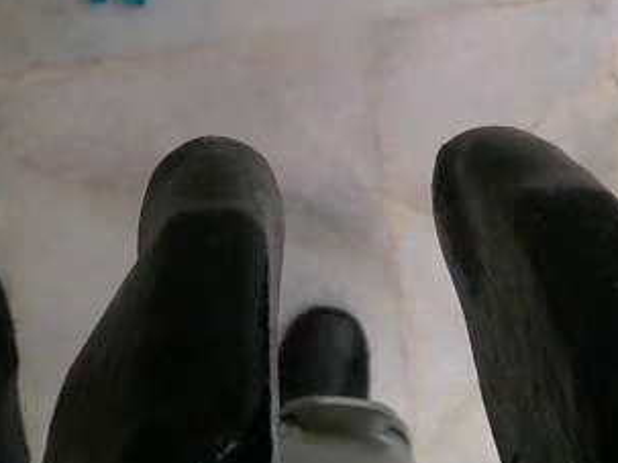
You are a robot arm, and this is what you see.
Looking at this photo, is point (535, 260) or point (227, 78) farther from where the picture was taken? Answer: Point (227, 78) is farther.
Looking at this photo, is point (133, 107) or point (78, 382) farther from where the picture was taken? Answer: Point (133, 107) is farther.
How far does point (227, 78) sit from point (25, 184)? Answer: Approximately 18.0 cm.
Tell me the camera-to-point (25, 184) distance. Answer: Roughly 63.2 cm from the viewpoint.
